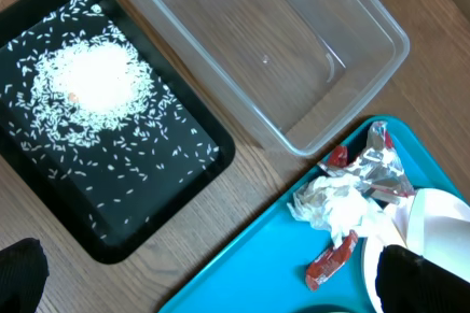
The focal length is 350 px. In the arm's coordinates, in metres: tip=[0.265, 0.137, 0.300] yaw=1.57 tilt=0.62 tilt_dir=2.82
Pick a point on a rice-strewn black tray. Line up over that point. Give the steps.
Rice-strewn black tray: at (114, 183)
Spot straight below the gripper: (151, 197)
Error right in the image ≈ -0.040 m
Error up in the image ≈ 0.015 m
Image right, in the arm's axes = (cos(yaw), sin(yaw)) = (cos(1.57), sin(1.57)) = (0.001, 1.000)
Image up, in the arm's axes = (-sin(yaw), cos(yaw)) = (-1.000, 0.001)
Move = error right × image right + error up × image up = -0.040 × (0.001, 1.000) + 0.015 × (-1.000, 0.001) = (-0.015, -0.040) m
Target = tip + move = (0.265, 0.137) + (-0.015, -0.040) = (0.250, 0.097) m
Length of the move = √((-0.015)² + (-0.040)²) = 0.043 m
Already lined up (within 0.02 m)? 0.043 ≥ 0.02, so no
